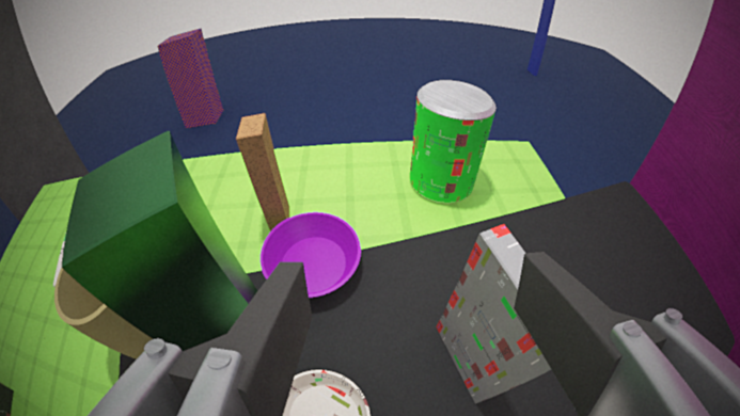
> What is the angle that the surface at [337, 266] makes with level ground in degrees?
1
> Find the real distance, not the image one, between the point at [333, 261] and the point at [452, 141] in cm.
14.9
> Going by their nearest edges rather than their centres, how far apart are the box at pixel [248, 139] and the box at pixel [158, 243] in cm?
7.7
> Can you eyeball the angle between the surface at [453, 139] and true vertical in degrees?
0
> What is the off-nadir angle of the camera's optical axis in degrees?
42
